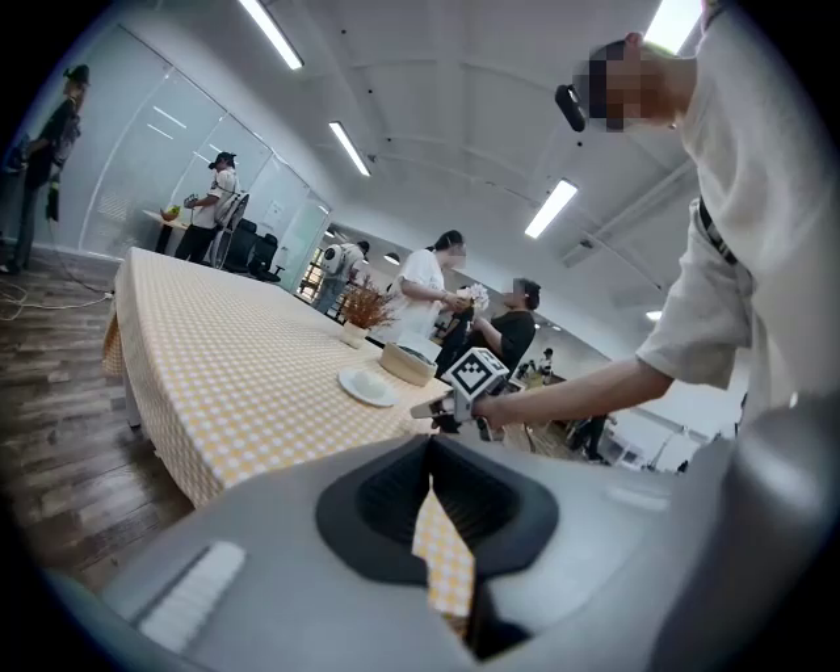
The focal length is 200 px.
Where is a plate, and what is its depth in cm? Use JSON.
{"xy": [368, 386], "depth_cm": 45.3}
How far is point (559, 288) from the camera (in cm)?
358.5
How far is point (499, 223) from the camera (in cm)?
362.3
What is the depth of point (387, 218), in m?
3.892
